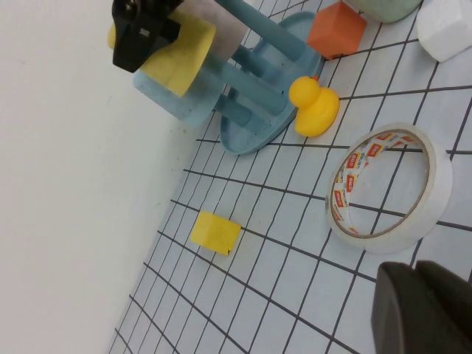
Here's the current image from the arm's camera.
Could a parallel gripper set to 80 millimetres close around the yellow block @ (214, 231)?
yes
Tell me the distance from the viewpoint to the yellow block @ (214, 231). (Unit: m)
approximately 0.460 metres
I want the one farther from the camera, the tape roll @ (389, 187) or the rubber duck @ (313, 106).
the rubber duck
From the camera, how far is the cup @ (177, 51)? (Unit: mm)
approximately 407 millimetres
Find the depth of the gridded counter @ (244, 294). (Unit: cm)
approximately 42.2 centimetres
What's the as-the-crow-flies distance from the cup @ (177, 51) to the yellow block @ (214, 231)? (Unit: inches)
approximately 7.1 inches
